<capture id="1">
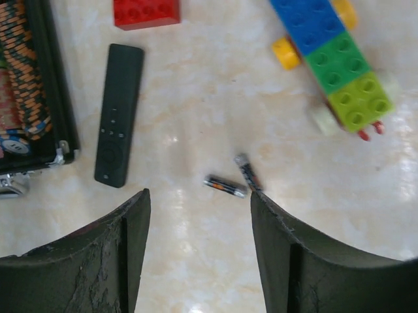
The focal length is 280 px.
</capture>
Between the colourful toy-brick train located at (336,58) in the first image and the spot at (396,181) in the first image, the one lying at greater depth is the spot at (396,181) in the first image.
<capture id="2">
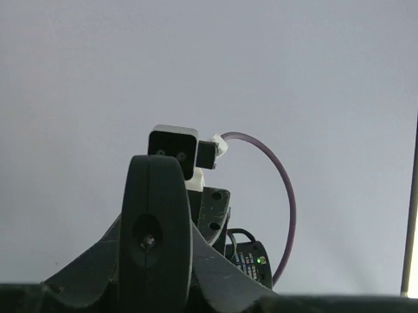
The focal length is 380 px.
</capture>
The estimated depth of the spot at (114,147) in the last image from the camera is 74cm.
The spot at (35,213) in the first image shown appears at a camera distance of 37cm.
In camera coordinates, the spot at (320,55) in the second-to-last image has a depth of 20cm.
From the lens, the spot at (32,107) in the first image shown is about 30cm away.
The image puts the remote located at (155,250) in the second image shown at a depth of 7cm.
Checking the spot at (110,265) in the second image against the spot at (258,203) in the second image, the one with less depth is the spot at (110,265) in the second image.
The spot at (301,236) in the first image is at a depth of 9cm.
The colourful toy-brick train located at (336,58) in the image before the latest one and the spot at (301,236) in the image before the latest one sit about 15cm from each other.
